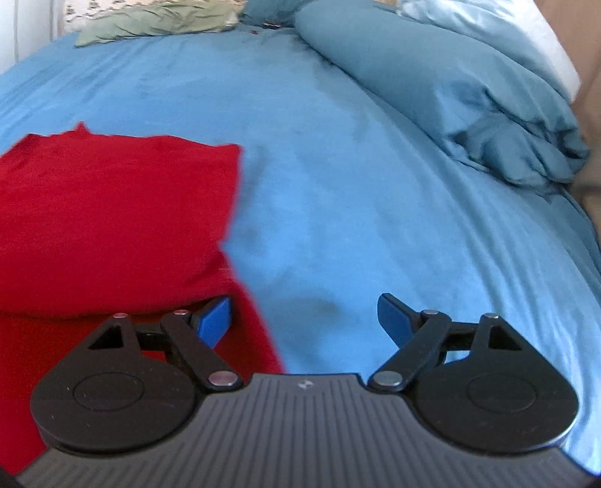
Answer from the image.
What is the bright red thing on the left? It is a piece of red fabric, partly folded over itself.
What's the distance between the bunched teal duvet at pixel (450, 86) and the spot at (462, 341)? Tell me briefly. About 34.9 cm.
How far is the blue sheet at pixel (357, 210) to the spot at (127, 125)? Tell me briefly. It comes to 29.6 cm.
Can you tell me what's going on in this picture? A black gripper with two fingers is held over a bed, with a red cloth lying on the left and bunched-up bedding toward the back.
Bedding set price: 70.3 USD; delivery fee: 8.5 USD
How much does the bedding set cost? The bedding set costs 70.3 USD.
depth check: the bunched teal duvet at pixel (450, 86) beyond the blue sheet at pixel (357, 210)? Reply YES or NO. YES
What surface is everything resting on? A bed with a blue sheet
